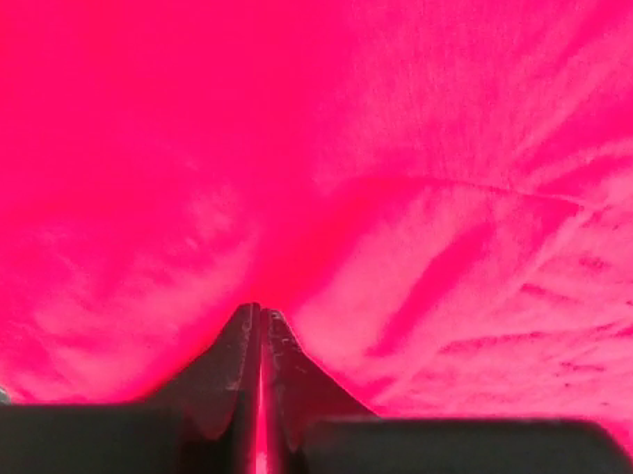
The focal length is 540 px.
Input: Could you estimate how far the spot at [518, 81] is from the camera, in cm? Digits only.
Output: 16.4
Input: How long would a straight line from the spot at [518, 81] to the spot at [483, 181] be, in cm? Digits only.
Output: 3.2
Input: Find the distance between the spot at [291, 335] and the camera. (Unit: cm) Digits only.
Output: 12.0
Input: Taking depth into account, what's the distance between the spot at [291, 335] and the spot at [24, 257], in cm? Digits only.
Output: 12.0
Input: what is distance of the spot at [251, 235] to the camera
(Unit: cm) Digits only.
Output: 18.5
